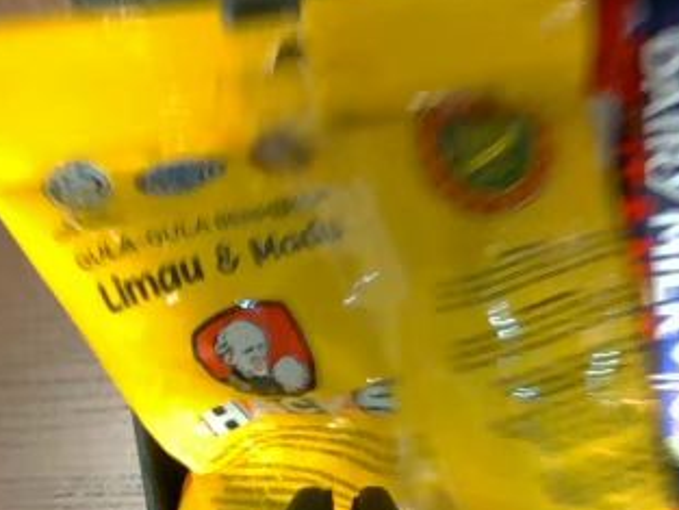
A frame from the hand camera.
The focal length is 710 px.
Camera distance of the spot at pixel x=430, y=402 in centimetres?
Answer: ~12.6cm.
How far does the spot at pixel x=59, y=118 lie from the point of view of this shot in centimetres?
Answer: ~11.9cm.
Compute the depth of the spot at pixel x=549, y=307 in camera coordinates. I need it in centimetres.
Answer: ~13.1cm.
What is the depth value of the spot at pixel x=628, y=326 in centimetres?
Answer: ~13.6cm.
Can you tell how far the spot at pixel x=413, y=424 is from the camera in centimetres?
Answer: ~12.6cm.
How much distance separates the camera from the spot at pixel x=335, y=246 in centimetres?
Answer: ~12.7cm.
